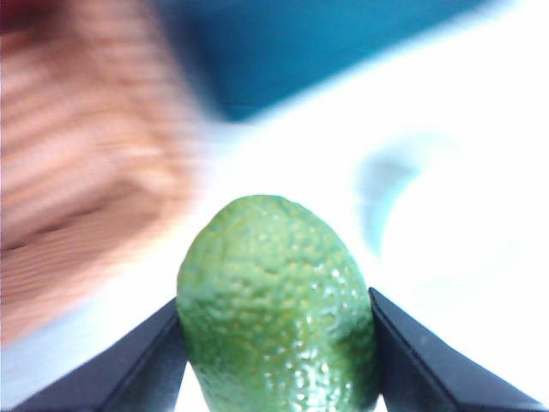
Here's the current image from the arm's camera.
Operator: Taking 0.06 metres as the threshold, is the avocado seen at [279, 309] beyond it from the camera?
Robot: Yep.
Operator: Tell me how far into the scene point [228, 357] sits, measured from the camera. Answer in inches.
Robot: The depth is 3.5 inches.
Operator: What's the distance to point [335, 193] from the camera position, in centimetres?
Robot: Roughly 30.1 centimetres.
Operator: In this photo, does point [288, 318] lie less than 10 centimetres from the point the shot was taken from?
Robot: Yep.
